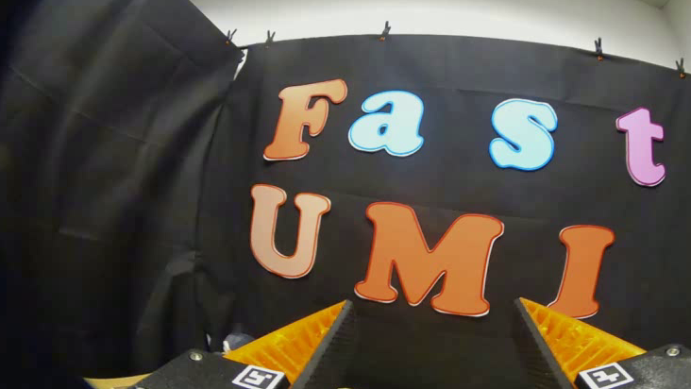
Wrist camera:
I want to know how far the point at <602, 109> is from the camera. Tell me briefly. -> Along the camera's viewing axis, the point at <602, 109> is 26.7 inches out.
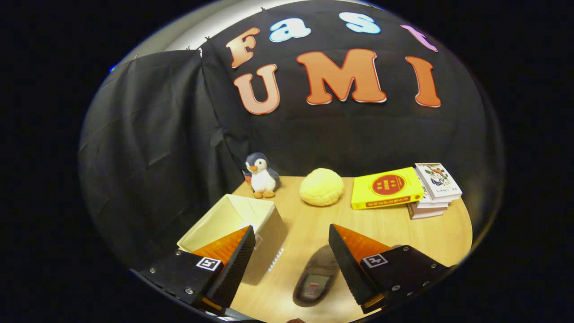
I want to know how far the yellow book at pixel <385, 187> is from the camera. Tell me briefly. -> Along the camera's viewing axis, the yellow book at pixel <385, 187> is 17.6 inches out.
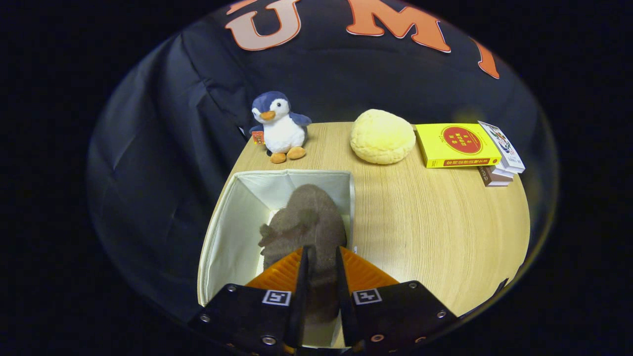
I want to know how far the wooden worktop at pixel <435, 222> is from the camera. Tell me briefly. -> Along the camera's viewing axis, the wooden worktop at pixel <435, 222> is 11.3 inches out.
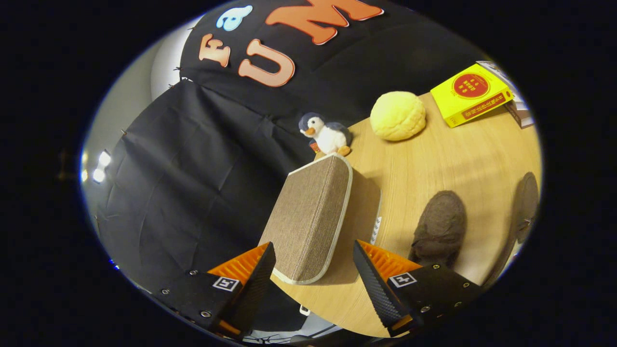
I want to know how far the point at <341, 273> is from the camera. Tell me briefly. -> Along the camera's viewing axis, the point at <341, 273> is 9.2 inches out.
